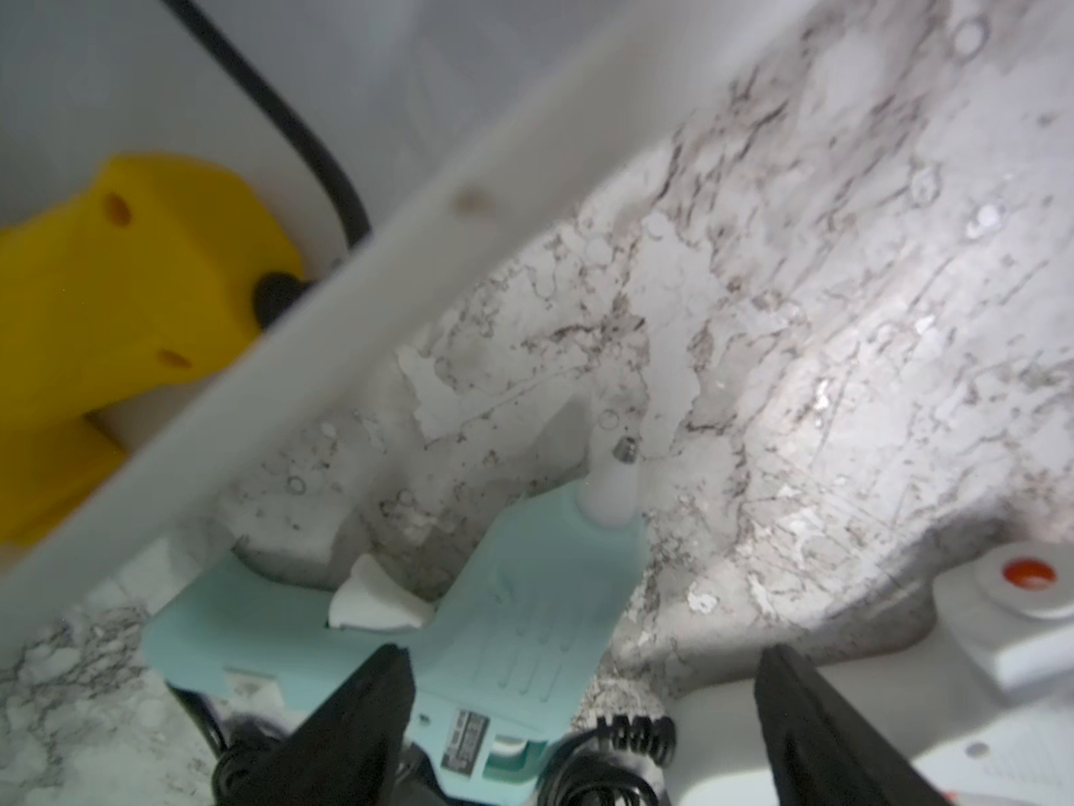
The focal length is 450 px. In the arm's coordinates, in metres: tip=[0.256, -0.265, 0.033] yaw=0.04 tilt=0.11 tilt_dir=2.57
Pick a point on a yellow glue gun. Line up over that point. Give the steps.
Yellow glue gun: at (77, 330)
Going straight down, the gripper lands at: (578, 649)
Error right in the picture ≈ -0.084 m
Error up in the picture ≈ 0.066 m
Picture right, in the arm's axes = (cos(yaw), sin(yaw)) = (cos(0.04), sin(0.04)) = (0.999, 0.040)
Picture up, in the arm's axes = (-sin(yaw), cos(yaw)) = (-0.040, 0.999)
Move = error right × picture right + error up × picture up = -0.084 × (0.999, 0.040) + 0.066 × (-0.040, 0.999) = (-0.087, 0.063) m
New position = tip + move = (0.256, -0.265) + (-0.087, 0.063) = (0.169, -0.202) m
Length of the move = √((-0.087)² + 0.063²) = 0.107 m
Already lined up (within 0.02 m)? 0.107 ≥ 0.02, so no
